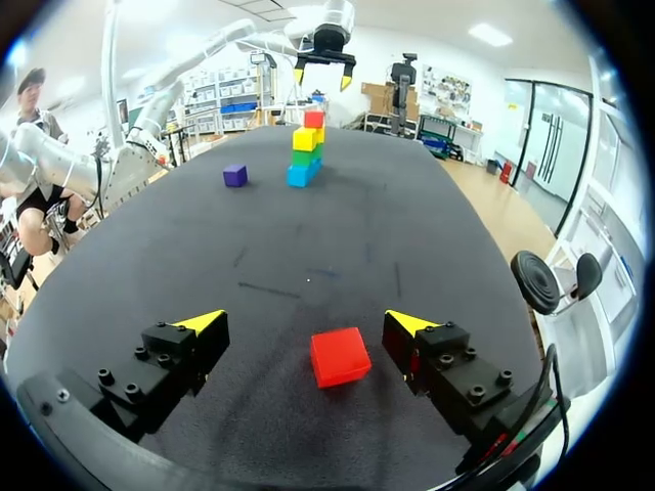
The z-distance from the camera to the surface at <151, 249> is 22 cm.
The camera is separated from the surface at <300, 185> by 35 cm.
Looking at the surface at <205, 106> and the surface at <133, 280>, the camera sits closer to the surface at <133, 280>.
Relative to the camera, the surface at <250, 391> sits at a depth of 11 cm.
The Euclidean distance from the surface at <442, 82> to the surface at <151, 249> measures 499 cm.
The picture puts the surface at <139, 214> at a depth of 28 cm.
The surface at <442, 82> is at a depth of 290 cm.
